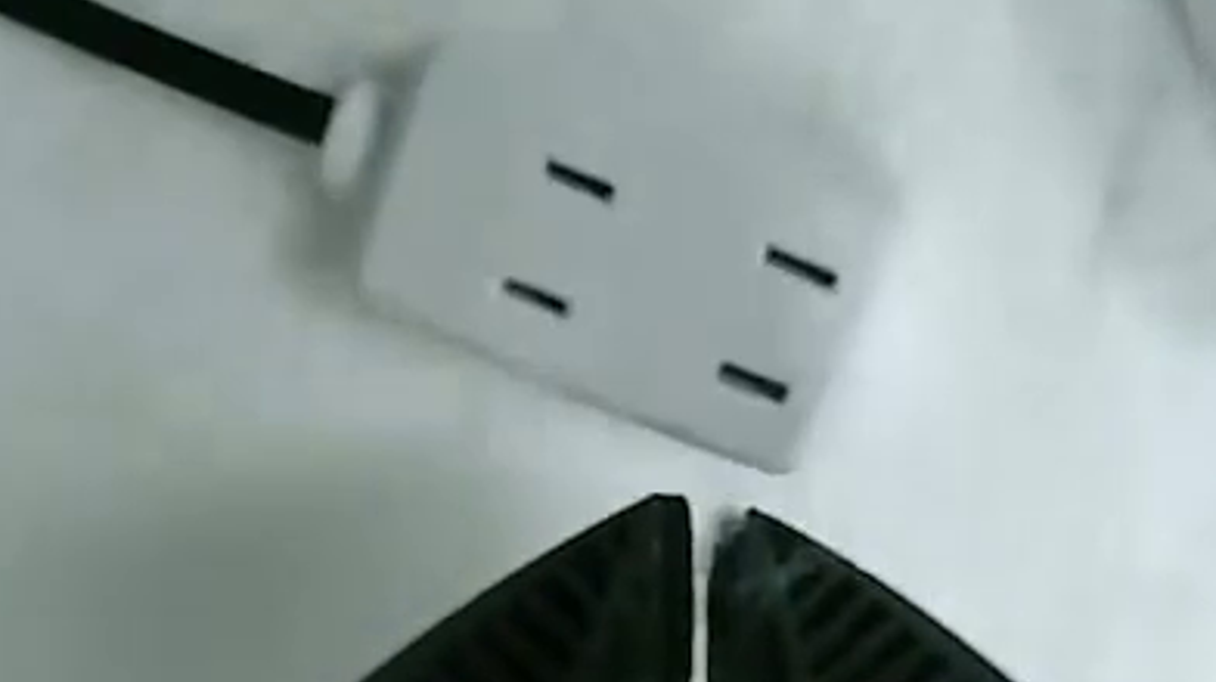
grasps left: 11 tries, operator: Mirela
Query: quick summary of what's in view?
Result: A pale socket block with a black cord lies on a whitish surface, just ahead of two dark gripper fingers.
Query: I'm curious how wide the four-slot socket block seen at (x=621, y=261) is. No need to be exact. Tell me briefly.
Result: About 4 cm, judging by the image.
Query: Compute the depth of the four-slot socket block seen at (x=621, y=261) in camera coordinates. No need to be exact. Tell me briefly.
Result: I'd say 16 cm.
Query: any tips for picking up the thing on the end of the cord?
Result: Grip it by the sides of its body, don't pull on the cord, and keep metal out of the openings.
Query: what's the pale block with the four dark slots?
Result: a power outlet block
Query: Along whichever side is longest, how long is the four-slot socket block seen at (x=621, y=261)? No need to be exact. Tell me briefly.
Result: It comes to about 6 cm.
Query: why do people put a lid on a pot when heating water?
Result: It traps heat and steam, so the water boils faster.
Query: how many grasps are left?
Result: 11 tries
